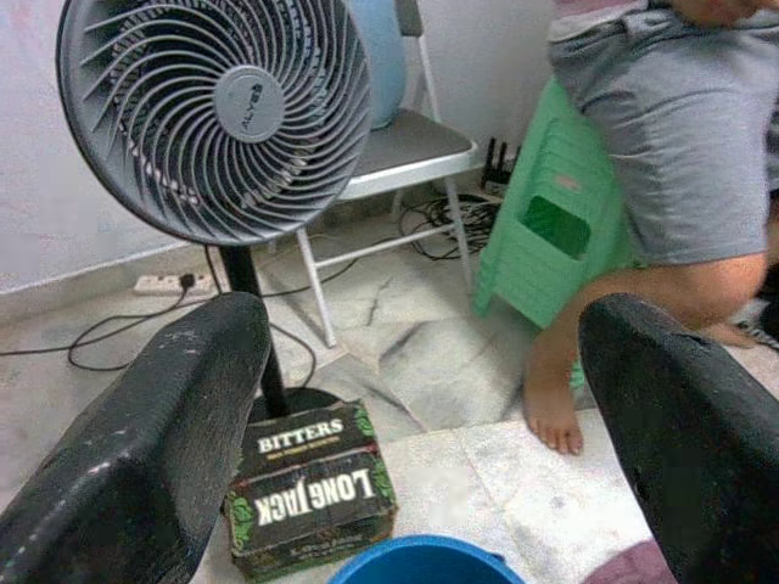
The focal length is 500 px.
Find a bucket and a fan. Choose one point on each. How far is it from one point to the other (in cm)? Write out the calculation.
Bucket: pixel (422, 559), depth ≈ 57.0 cm
Fan: pixel (217, 114), depth ≈ 40.0 cm
Offset across the image ≈ 48.8 cm
Depth offset = 57.0 − 40.0 = 17.0 cm
Straight-line distance = √(offset across the image² + depth offset²) = √(48.8² + 17.0²) = 51.7 cm
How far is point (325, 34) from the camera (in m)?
0.437
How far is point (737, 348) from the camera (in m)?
1.130
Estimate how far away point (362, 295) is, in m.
1.199
